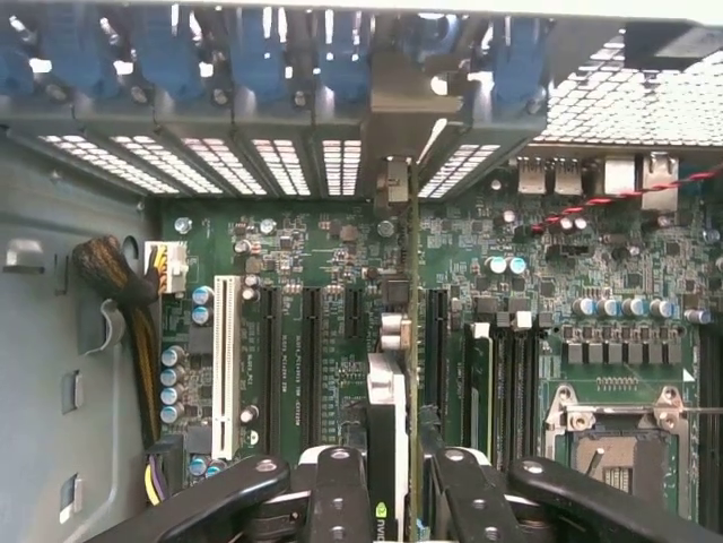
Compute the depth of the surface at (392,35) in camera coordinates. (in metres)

0.104 m

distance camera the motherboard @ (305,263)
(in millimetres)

222 mm

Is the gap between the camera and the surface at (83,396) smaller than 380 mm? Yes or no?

Yes

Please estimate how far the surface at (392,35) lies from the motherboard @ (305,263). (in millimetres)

133 mm

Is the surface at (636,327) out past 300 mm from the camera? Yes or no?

No

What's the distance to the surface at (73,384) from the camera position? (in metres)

0.162 m

